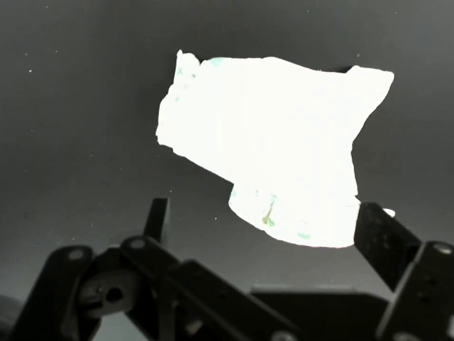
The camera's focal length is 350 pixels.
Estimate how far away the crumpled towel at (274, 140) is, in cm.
30.6
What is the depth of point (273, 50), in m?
0.278
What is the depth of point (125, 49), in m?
0.273
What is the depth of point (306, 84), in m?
0.282
